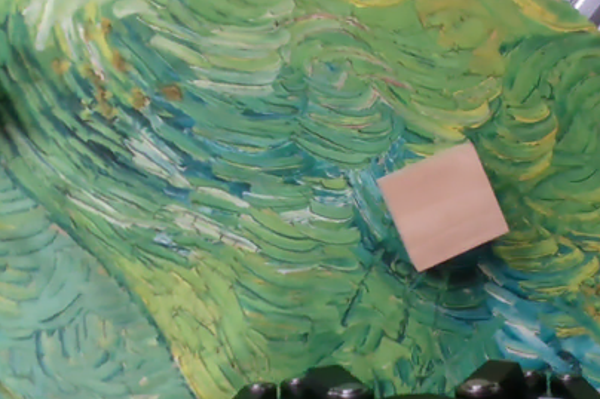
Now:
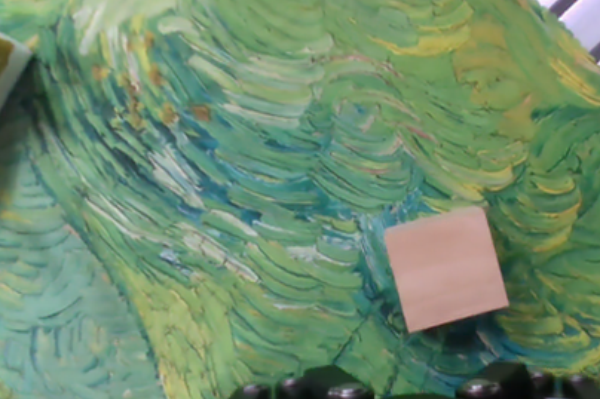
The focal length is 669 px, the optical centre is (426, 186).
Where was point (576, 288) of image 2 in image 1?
[565, 209]
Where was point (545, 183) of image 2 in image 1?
[522, 113]
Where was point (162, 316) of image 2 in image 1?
[167, 300]
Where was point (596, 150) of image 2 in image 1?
[565, 75]
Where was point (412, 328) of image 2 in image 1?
[418, 268]
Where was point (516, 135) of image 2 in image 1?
[487, 72]
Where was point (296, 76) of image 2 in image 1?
[262, 42]
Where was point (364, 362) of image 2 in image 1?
[375, 311]
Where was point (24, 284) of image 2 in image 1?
[18, 290]
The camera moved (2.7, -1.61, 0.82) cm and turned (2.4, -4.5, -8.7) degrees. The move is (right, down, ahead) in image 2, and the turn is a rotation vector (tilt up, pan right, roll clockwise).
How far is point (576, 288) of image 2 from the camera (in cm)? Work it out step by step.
Same point in image 1: (565, 209)
Lens distortion: small
With the camera's turn undone = (565, 209) rotated by (-2.4, 4.5, 8.7) degrees = (614, 263)
Parallax in x = 614 - 576 = 38 px
Pixels from centre = 614 - 426 = 188 px
Depth = (focal length * move right - pixels from centre * move ahead) / parallax = (669 * 2.7 - 188 * 0.82) / 38 = (1806.3 - 154.16) / 38 = 1652.14 / 38 = 43.5 cm
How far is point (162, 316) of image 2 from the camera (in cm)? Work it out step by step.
Same point in image 1: (167, 300)
Lens distortion: small
With the camera's turn undone = (167, 300) rotated by (-2.4, 4.5, 8.7) degrees = (208, 290)
Parallax in x = 208 - 162 = 46 px
Pixels from centre = 208 - 426 = -218 px
Depth = (focal length * move right - pixels from centre * move ahead) / parallax = (669 * 2.7 - (-218) * 0.82) / 46 = (1806.3 - (-178.76)) / 46 = 1985.06 / 46 = 43.2 cm
